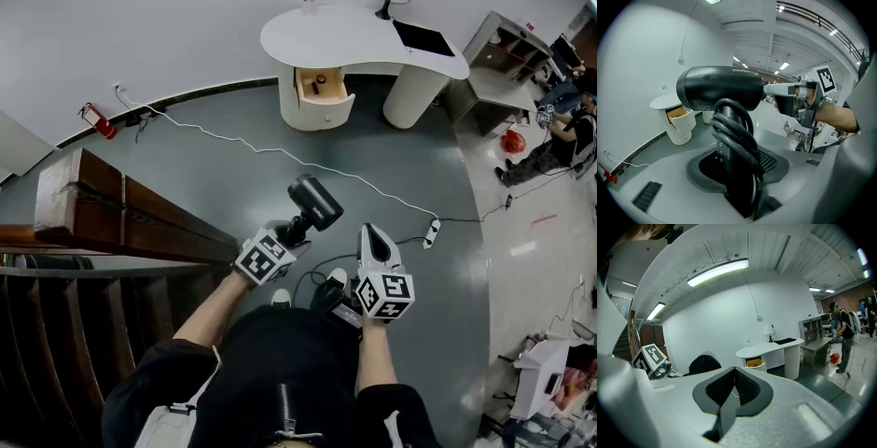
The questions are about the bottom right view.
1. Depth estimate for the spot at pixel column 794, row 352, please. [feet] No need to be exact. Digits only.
3
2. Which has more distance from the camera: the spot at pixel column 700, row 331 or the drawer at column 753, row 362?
spot at pixel column 700, row 331
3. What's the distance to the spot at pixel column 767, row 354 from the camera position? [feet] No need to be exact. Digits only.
4
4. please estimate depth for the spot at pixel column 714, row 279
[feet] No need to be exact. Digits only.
4
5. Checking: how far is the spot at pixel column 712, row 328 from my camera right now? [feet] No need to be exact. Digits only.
5
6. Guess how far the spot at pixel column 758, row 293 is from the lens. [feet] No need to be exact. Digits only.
4
